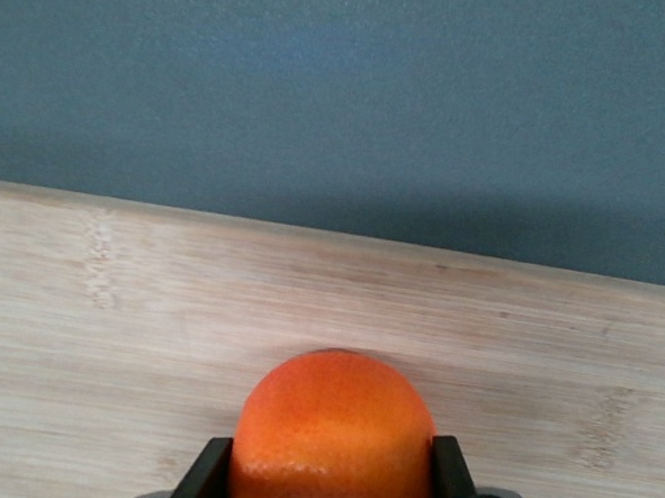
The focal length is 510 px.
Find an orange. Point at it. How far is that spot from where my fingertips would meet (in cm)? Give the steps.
Where the fingertips would meet: pixel (334, 481), depth ~ 16.4 cm
Orange: pixel (330, 468), depth ~ 13.1 cm
Ahead = object depth - fingertip depth = 13.1 - 16.4 = -3.3 cm
Right of the fingertips ~ 0.1 cm
Down from the fingertips ~ -1.6 cm
Straight-line distance = sqrt(ahead**2 + right**2 + down**2) = sqrt((-3.3)**2 + 0.1**2 + (-1.6)**2) = 3.7 cm
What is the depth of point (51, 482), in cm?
20.2
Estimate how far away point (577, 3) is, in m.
0.148
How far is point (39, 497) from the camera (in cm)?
20.5
